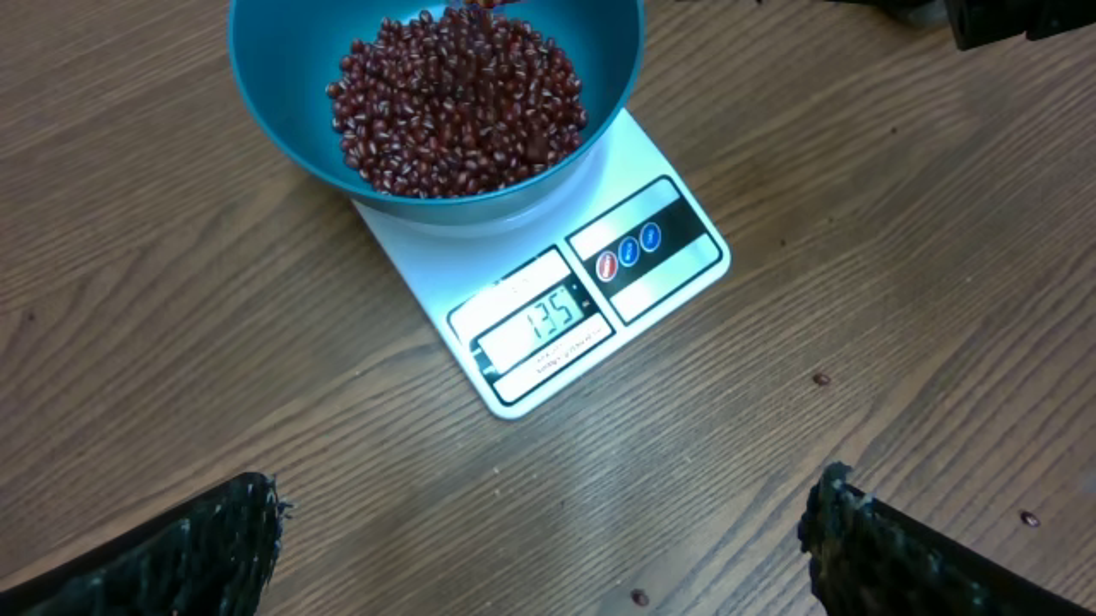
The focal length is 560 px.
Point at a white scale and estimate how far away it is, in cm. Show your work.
Location: (542, 284)
Opposite edges: (430, 317), (665, 160)
Size in pixels = √((665 - 430)² + (317 - 160)²) = 283 px
True size ≈ 15.1 cm
Depth = focal length × true size / size in pixels = 560 × 15.1 / 283 = 29.9 cm
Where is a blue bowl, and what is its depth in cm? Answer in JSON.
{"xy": [291, 35], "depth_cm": 24.8}
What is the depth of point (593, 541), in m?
0.273
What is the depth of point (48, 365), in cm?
28.3
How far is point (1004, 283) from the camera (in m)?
0.317
